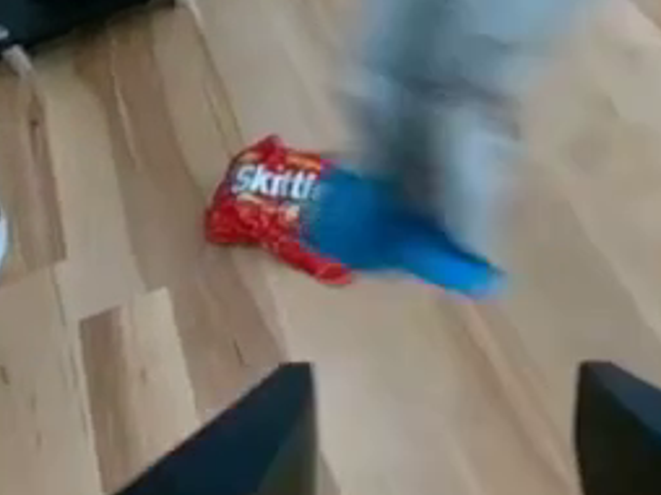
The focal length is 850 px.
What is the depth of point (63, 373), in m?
0.37
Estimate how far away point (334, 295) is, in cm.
36.3
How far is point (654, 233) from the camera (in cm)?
34.9
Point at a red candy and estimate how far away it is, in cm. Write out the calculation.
Position in the image: (253, 214)
Edges: (275, 253), (311, 156)
Span in pixels = √((311 − 275)² + (253 − 156)²) = 103 px
Real span ≈ 4.8 cm
Depth = focal length × real span / span in pixels = 850 × 4.8 / 103 = 39.6 cm
